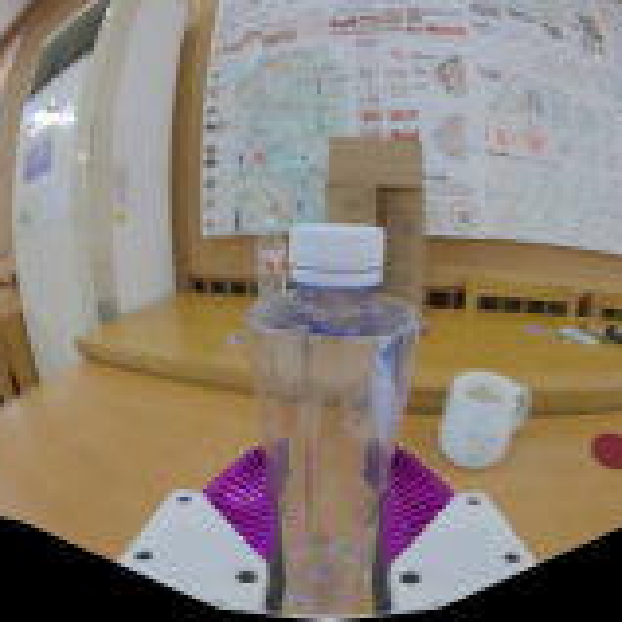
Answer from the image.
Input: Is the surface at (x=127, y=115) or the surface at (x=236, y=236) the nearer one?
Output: surface at (x=127, y=115)
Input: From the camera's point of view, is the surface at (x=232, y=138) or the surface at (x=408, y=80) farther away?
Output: surface at (x=232, y=138)
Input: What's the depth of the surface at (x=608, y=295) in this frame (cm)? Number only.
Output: 73.6
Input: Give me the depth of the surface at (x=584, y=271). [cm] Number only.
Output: 76.0
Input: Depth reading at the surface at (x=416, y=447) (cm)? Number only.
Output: 40.3
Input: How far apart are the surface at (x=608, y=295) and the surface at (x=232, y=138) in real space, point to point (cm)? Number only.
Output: 125.5
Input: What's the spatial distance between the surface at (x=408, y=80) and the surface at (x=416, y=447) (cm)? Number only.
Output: 90.2
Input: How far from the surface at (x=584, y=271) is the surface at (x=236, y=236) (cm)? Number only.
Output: 107.7
